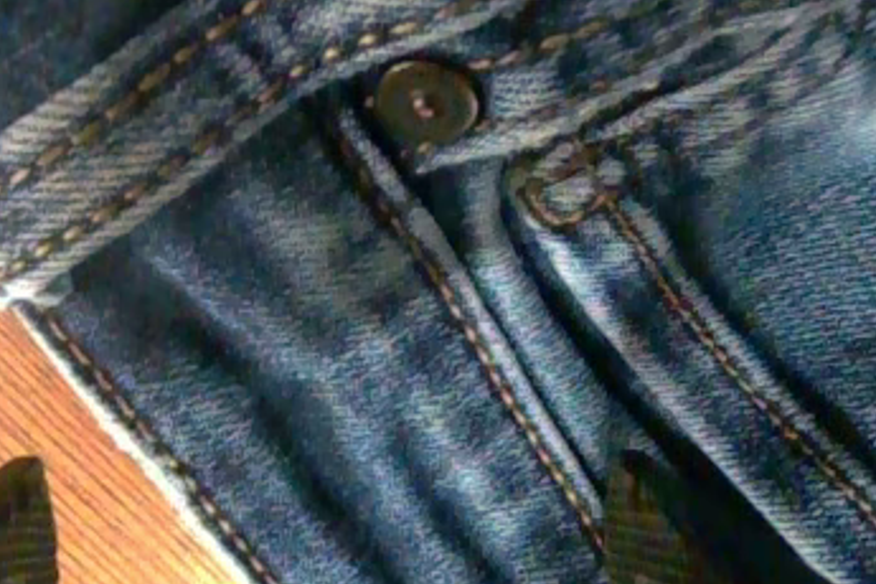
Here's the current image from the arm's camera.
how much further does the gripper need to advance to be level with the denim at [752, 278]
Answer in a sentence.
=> The denim at [752, 278] lies ahead of the gripper tips, along the gripper axis, by 17 mm.
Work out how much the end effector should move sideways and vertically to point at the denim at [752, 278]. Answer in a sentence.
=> To point right at the denim at [752, 278], I need to shift 53 mm to the right and 19 mm up.
